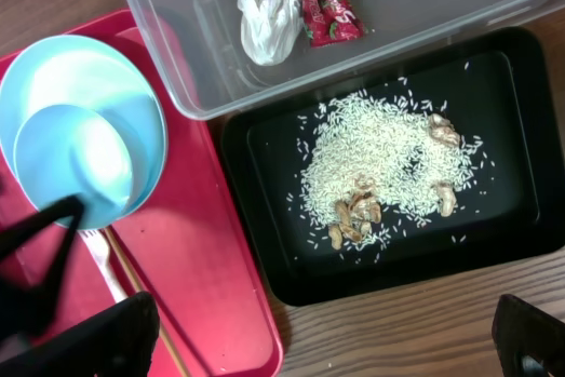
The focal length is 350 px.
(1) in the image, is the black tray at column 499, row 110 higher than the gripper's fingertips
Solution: Yes.
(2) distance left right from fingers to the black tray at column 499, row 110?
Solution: 15.3 cm to the right.
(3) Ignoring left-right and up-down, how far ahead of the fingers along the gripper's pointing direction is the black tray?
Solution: Approximately 23.6 cm.
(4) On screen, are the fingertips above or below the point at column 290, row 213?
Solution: Below.
